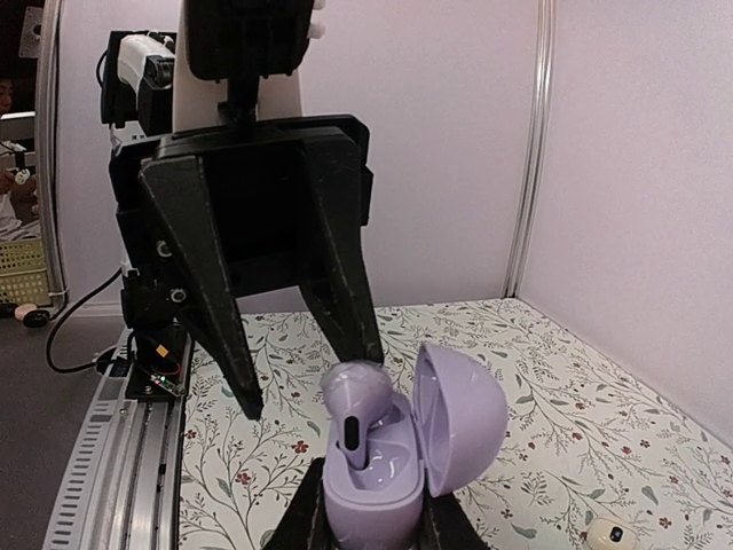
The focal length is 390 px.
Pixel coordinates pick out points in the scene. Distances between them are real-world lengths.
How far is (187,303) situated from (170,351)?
430 mm

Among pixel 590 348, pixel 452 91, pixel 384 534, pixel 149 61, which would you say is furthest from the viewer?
pixel 452 91

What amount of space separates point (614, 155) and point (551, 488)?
602 mm

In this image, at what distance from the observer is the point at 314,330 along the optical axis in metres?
0.67

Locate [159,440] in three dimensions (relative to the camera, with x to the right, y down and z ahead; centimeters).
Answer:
(-23.5, 18.9, 37.0)

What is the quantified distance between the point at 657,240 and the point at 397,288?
1.778ft

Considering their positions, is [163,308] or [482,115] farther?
[482,115]

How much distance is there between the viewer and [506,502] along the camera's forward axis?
0.34m

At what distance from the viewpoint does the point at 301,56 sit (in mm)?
102

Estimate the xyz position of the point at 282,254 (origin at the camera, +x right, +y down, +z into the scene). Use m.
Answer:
(-0.034, -0.007, 0.154)

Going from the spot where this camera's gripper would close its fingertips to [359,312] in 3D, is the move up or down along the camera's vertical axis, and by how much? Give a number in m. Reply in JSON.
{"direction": "up", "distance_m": 0.042}

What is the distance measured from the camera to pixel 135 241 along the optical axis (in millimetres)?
128

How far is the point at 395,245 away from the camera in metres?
0.82

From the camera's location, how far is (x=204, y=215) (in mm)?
100

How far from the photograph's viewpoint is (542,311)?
2.794 feet

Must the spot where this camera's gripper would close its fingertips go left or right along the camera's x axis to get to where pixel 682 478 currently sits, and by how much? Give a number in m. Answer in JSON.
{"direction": "right", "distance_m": 0.395}

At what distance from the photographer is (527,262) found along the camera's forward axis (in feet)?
2.96

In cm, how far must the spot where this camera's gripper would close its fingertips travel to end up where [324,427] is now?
37.2

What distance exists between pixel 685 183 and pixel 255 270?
674 millimetres

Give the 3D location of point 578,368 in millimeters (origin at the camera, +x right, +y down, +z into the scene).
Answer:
(365, 165, 595)

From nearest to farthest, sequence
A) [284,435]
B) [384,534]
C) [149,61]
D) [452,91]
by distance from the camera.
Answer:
[384,534] < [149,61] < [284,435] < [452,91]

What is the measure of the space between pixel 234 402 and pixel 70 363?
0.923 ft

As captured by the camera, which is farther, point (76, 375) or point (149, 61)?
point (76, 375)

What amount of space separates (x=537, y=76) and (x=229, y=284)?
36.56 inches

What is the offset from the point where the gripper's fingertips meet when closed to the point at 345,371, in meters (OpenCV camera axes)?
(-0.007, -0.029, -0.004)

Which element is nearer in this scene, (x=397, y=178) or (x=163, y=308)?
(x=163, y=308)

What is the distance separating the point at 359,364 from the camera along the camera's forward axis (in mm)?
92
